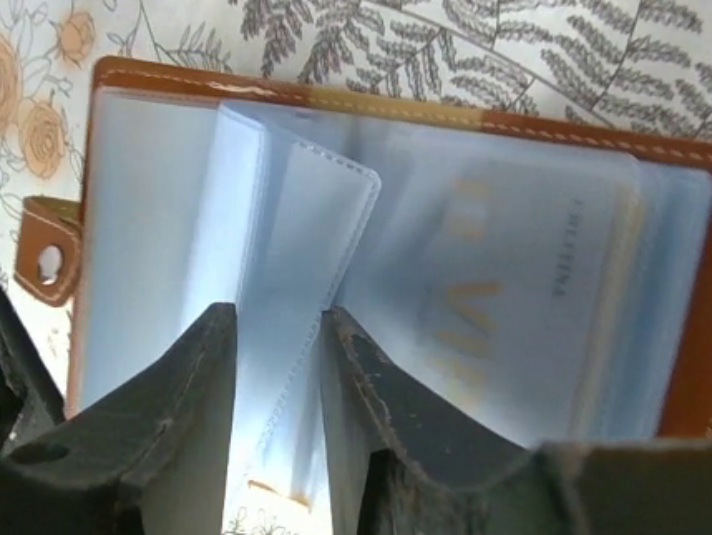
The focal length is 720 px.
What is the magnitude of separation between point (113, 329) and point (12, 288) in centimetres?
12.4

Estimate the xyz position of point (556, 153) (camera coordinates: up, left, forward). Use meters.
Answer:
(0.021, -0.037, 0.137)

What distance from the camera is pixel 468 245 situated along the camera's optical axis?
0.475 ft

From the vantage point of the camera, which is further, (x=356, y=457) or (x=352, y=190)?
(x=352, y=190)

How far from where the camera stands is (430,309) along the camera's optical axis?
0.493ft

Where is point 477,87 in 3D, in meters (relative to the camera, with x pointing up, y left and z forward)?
(0.038, -0.025, 0.153)

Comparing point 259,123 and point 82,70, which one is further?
point 82,70

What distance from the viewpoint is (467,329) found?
5.82 inches

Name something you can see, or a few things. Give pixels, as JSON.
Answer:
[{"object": "clear plastic sleeve page", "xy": [309, 243]}]

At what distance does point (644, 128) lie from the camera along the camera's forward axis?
136 mm

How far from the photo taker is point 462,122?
0.150 metres

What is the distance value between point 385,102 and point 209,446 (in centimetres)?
8.6

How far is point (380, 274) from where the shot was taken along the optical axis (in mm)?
152

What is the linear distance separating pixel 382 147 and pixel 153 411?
81mm

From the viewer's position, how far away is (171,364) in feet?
0.343

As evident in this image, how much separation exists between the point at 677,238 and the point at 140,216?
0.107 meters

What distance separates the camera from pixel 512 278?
142 mm

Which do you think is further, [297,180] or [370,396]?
[297,180]
